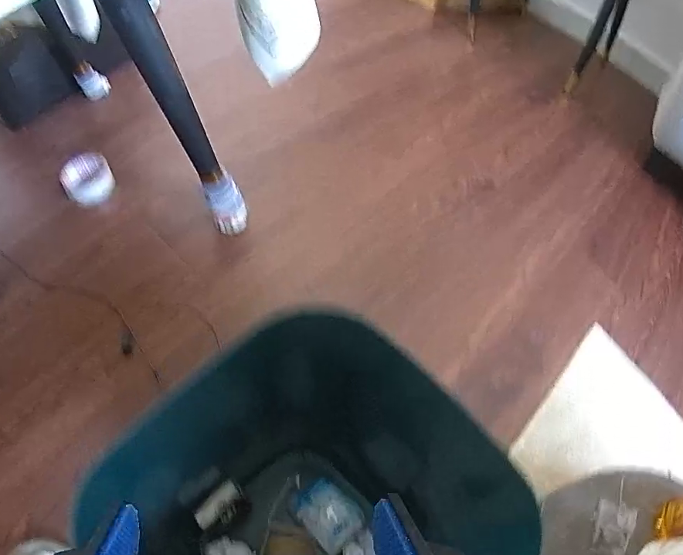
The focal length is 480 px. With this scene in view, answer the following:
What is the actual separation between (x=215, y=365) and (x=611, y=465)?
0.551 metres

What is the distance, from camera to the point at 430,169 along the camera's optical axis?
79.7 centimetres

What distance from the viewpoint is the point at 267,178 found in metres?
0.751

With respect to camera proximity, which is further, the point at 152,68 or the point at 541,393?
the point at 541,393

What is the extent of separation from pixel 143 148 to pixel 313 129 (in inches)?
11.96

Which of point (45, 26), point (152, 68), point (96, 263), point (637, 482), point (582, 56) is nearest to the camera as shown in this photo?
point (637, 482)

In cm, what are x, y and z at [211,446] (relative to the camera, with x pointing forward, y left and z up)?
(33.6, 9.8, -12.8)

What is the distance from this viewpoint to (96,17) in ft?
2.452

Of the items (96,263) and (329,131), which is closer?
(96,263)

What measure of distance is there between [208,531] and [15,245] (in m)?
0.561

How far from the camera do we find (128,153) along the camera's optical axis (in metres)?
0.776

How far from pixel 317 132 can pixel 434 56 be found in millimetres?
452

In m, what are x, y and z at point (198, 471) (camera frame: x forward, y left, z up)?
(0.348, 0.115, -0.156)

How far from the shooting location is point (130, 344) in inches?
22.25

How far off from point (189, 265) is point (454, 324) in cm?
37.2

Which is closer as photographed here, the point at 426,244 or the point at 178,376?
the point at 178,376

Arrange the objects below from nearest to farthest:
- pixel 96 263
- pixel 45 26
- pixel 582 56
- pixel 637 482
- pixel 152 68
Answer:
1. pixel 637 482
2. pixel 152 68
3. pixel 96 263
4. pixel 45 26
5. pixel 582 56

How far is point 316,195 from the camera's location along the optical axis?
0.735 metres

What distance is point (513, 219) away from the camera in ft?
2.475

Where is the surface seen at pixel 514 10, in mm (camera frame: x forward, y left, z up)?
(1329, -602, 908)

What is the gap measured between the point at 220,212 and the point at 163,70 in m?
0.241

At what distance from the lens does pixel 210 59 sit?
976 millimetres

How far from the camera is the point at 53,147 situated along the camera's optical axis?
790mm
